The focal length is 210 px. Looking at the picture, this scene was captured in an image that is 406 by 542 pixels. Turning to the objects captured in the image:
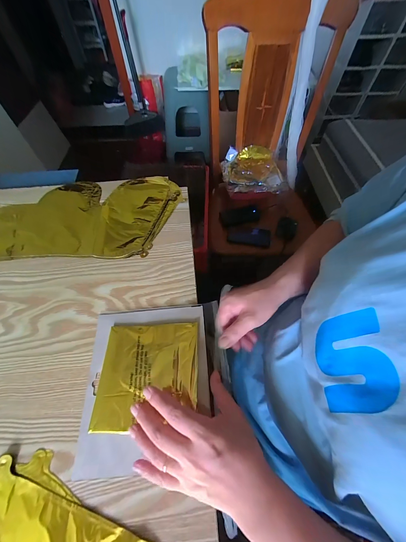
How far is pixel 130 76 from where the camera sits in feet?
4.856

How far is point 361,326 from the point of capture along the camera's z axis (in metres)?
0.178

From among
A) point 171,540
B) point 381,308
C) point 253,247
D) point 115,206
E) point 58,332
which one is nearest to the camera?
point 381,308

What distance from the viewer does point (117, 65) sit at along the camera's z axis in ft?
4.886

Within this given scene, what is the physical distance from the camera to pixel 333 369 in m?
0.190

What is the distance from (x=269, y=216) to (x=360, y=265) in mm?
741

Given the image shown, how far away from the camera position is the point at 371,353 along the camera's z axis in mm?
169

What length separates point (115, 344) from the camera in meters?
0.310

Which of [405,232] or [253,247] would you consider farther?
[253,247]

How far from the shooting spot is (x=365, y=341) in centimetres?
17.3

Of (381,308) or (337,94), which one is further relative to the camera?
(337,94)

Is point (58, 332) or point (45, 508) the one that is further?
point (58, 332)

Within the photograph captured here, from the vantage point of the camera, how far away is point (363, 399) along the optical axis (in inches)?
6.42

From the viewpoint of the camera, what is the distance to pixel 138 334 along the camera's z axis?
0.314 m

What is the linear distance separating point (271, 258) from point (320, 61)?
770 millimetres

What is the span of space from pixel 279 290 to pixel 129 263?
0.856 ft

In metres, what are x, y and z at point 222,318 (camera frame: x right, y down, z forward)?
(0.028, 0.069, 0.309)

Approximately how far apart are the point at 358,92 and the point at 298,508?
2.698 meters

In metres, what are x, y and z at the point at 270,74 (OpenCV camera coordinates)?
(0.268, -0.782, 0.845)

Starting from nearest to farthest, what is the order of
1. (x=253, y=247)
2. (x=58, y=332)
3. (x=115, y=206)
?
(x=58, y=332), (x=115, y=206), (x=253, y=247)

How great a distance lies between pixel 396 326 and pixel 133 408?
0.880 ft

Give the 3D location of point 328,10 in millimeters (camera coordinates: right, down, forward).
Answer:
(399, -829, 677)

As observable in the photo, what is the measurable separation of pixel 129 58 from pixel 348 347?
1.918 m
